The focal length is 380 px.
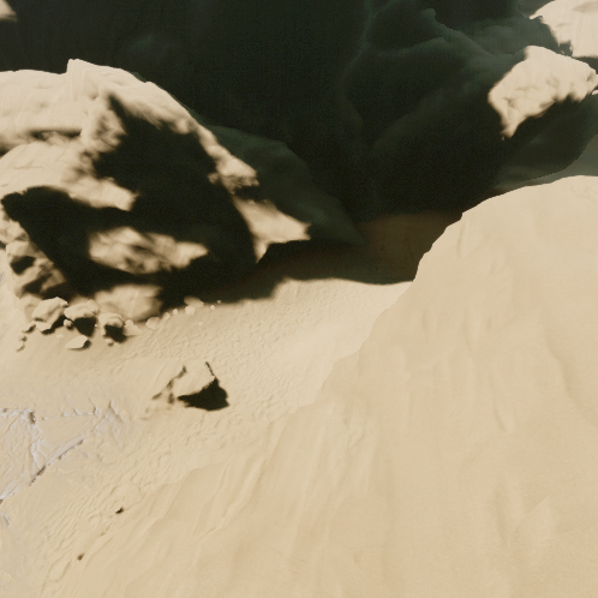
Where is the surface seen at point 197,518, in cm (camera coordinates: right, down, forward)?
(-257, 552, 957)

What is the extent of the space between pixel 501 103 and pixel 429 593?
101 feet

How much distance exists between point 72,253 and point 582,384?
22.3m

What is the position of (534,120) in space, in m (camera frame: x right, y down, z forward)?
(16.53, -12.56, 27.85)

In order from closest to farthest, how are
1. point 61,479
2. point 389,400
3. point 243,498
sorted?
point 243,498, point 389,400, point 61,479

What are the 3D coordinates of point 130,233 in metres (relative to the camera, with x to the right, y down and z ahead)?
(-9.61, -3.71, 21.34)

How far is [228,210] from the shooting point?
24908 mm

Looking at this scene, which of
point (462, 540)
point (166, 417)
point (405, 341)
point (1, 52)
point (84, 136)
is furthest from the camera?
point (1, 52)

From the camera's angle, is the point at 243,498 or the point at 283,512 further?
the point at 243,498

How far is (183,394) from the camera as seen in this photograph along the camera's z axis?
1709cm

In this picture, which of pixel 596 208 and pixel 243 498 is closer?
pixel 243 498

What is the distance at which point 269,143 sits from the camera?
28.7 metres

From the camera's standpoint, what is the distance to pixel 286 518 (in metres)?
8.57

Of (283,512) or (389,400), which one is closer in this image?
(283,512)

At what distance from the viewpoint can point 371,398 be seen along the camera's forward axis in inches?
436

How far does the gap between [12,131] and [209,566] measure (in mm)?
25091

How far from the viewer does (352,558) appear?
7024mm

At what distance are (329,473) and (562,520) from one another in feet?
15.0

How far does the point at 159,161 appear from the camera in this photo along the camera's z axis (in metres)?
22.7

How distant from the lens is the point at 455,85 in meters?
30.3

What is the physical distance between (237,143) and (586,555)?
2706 cm

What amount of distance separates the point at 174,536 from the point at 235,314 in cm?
1462

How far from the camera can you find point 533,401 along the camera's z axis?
25.2 feet
